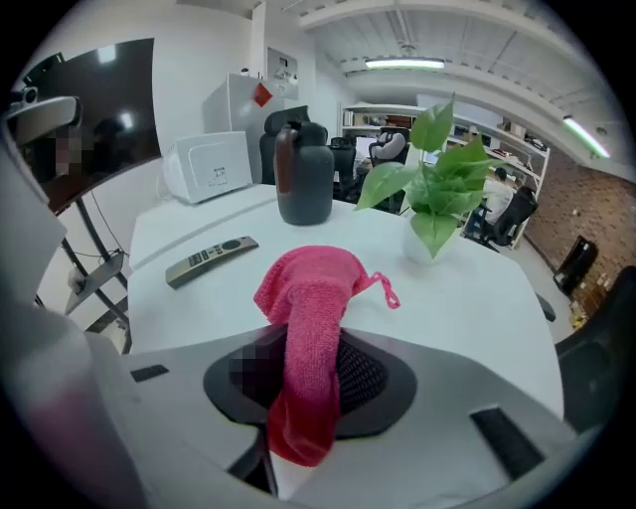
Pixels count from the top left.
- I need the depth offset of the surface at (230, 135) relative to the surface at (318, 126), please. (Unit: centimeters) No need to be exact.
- Close to 22 cm.
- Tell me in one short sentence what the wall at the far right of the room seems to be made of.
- It seems to be made of brick.
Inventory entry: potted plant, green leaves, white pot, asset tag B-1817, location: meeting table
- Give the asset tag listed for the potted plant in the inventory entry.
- B-1817
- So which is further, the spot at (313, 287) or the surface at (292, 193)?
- The surface at (292, 193).
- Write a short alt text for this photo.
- Gripper holding a pink cloth over a white office table
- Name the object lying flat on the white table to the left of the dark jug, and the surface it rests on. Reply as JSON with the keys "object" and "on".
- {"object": "remote control", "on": "white table"}
